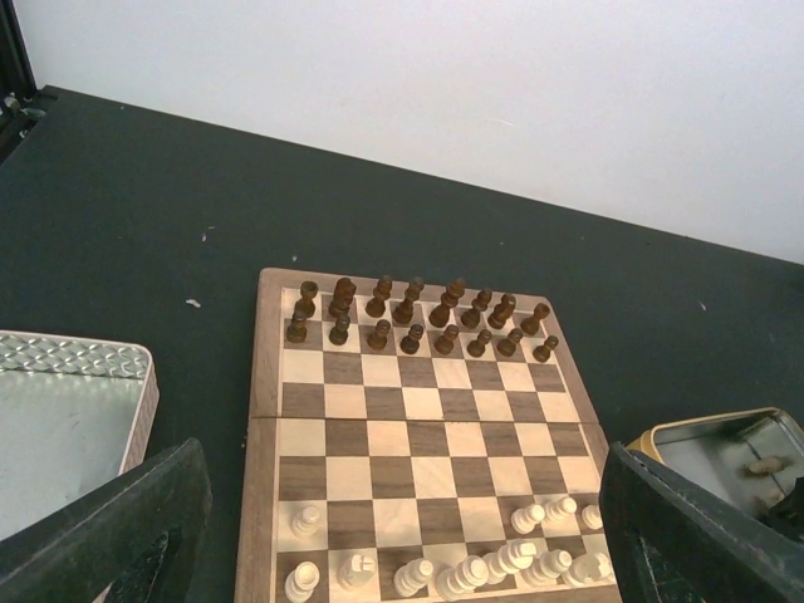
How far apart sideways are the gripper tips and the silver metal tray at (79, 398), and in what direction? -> 22.5 cm to the left
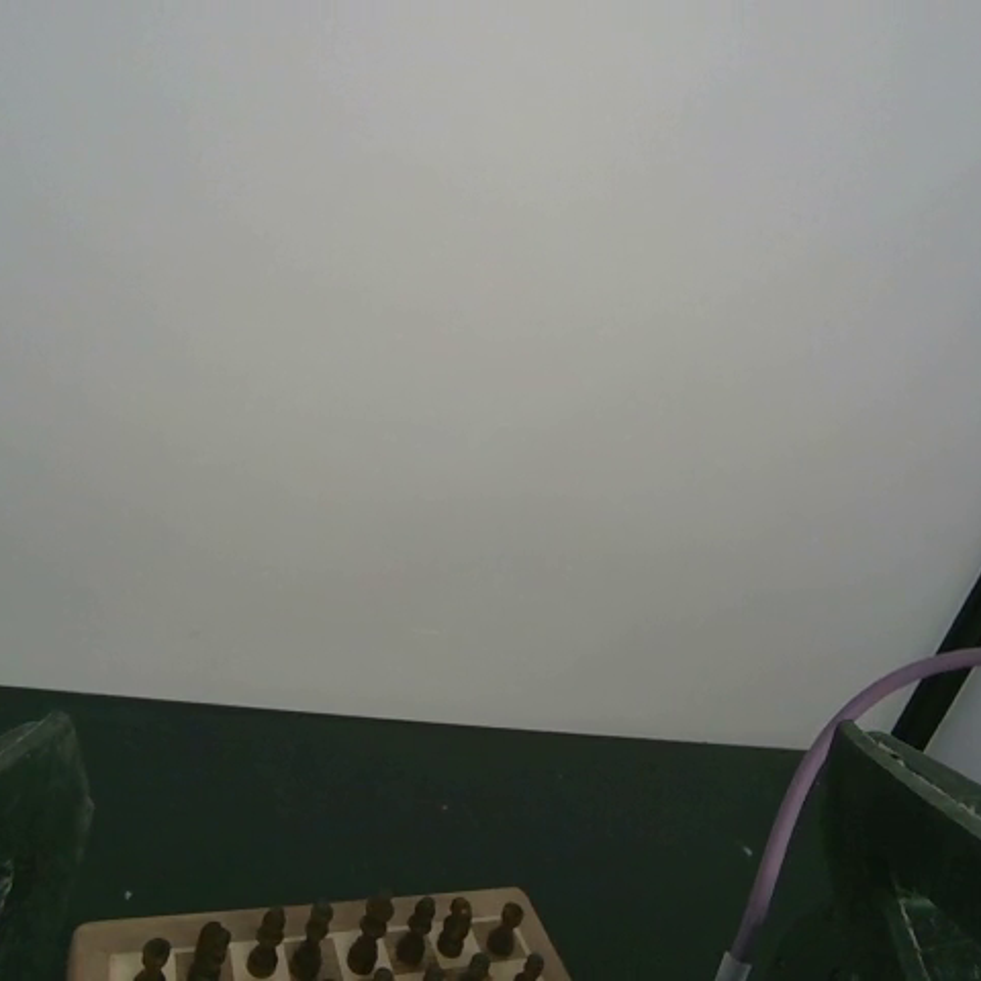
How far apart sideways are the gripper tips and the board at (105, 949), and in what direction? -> 19.0 cm to the left
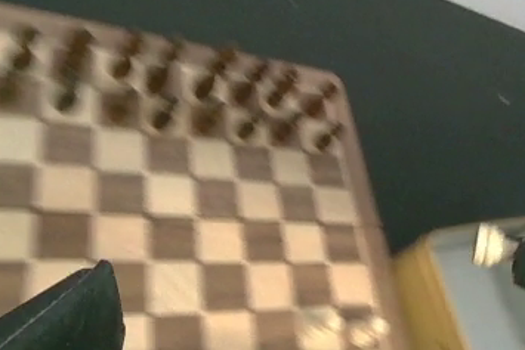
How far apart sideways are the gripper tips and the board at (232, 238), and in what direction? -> 6.4 cm to the left
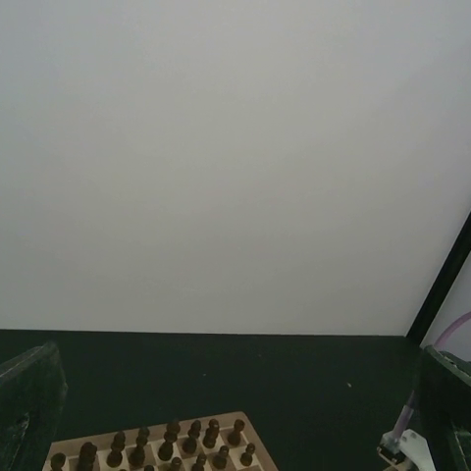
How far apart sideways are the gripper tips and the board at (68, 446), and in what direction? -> 19.3 cm to the left
